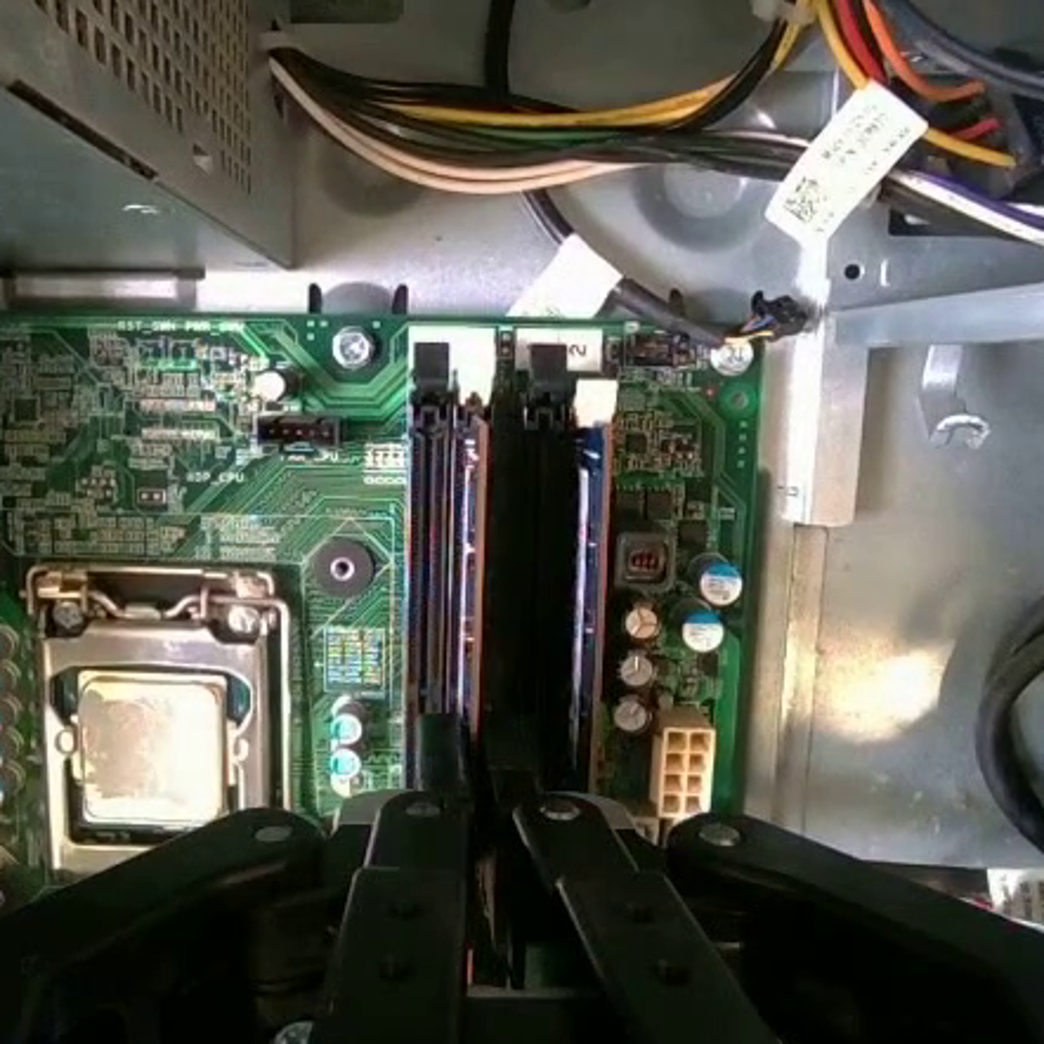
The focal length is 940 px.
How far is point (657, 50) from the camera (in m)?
0.18
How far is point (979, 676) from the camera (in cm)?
20.1
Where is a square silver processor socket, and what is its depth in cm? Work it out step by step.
Pixel: (149, 759)
Edges: (151, 671), (151, 827)
Size in the image = 827 - 671 = 156 px
Real size ≈ 3.3 cm
Depth = focal length · real size / size in the image = 940 · 3.3 / 156 = 19.9 cm
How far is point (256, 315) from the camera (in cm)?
18.1
